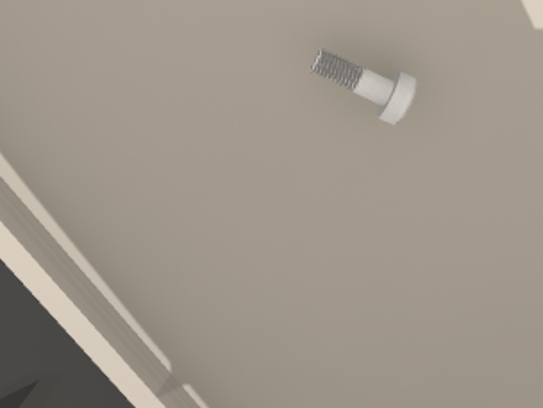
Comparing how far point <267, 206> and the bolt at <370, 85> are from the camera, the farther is point <267, 206>.
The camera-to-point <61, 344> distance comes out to 10 inches.
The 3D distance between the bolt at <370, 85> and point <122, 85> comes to 2 inches.
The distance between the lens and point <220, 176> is 8 inches.
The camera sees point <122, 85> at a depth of 8 inches.
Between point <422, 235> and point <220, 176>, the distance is 2 inches.
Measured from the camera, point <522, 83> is 7 inches away.
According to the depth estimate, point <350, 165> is 8 inches from the camera.
